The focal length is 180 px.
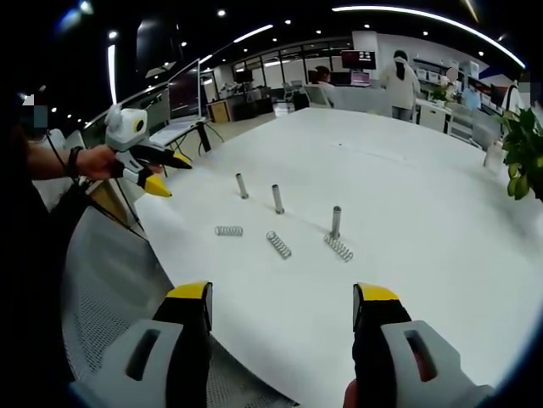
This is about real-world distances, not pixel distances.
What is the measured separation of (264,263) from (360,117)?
92.0 cm

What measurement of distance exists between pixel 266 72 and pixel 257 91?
41.66 inches

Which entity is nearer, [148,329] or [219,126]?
[148,329]

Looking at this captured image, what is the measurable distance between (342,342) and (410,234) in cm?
20.6

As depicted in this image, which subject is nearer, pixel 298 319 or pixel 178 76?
pixel 298 319

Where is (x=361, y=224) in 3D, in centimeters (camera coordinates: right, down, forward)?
(14.1, 2.9, 27.9)

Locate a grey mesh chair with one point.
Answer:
(109,280)

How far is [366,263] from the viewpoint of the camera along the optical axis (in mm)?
224

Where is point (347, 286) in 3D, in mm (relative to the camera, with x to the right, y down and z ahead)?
(90, 103, 206)

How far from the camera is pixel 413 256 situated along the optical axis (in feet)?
0.69

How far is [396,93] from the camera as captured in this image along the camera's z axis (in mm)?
1573

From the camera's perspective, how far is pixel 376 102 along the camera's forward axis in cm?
101.4

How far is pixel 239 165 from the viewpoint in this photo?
52.8cm

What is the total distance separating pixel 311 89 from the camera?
6.579 ft

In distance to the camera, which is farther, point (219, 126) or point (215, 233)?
point (219, 126)

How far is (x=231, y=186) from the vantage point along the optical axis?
0.44 meters

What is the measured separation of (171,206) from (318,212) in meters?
0.37

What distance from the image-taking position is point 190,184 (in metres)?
0.49
